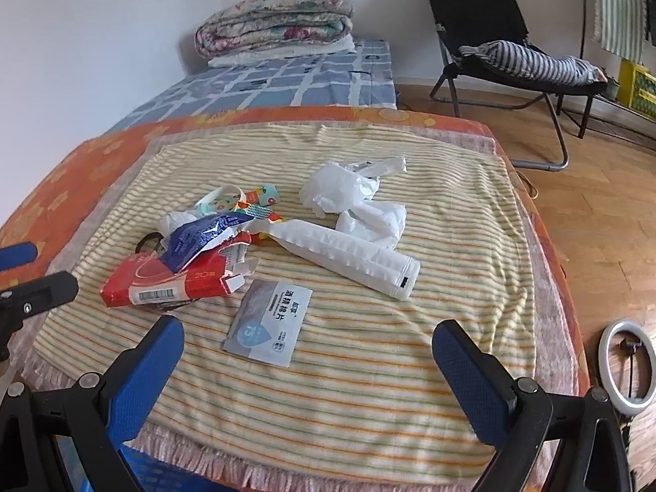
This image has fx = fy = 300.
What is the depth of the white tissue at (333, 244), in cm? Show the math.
Physical span ≈ 3.6 cm
Edges: (325, 267), (339, 232)
Span in pixels = √((339 - 325)² + (267 - 232)²) = 38 px
Distance = focal length · physical span / span in pixels = 300 · 3.6 / 38 = 28.4 cm
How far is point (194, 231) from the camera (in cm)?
27.7
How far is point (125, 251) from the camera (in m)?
0.34
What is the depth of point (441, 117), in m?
0.56
